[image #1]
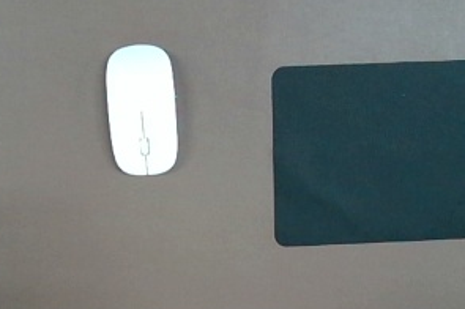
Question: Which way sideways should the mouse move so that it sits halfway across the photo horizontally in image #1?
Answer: Right.

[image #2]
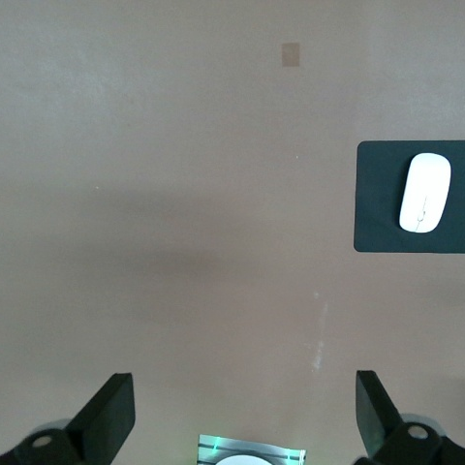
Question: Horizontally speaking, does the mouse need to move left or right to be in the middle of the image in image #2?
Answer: Left.

